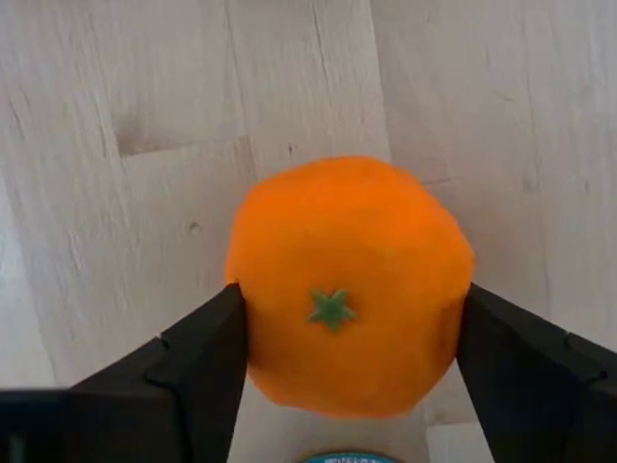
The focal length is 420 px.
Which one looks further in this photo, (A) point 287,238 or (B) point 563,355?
(A) point 287,238

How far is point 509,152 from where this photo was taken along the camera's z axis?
123 mm

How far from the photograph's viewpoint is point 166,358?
66mm

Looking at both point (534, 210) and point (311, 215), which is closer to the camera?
point (311, 215)

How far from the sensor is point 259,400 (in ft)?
0.478

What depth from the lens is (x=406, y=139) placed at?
12.4 cm

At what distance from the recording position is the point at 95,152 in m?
0.133

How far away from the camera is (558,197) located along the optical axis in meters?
0.124

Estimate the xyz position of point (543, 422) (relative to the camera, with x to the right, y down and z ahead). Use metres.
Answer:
(0.039, 0.031, 0.068)

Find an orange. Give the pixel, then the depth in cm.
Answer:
(348, 282), 9.2 cm

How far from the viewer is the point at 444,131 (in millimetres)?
123

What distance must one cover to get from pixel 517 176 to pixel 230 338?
96 millimetres

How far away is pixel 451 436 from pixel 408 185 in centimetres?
9.5

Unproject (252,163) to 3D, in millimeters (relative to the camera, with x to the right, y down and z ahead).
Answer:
(-17, -21, 130)

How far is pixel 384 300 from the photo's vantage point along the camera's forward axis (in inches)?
3.59

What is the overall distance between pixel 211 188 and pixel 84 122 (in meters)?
0.045

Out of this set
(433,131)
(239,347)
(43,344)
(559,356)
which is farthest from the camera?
(43,344)

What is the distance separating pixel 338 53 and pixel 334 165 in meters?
0.040
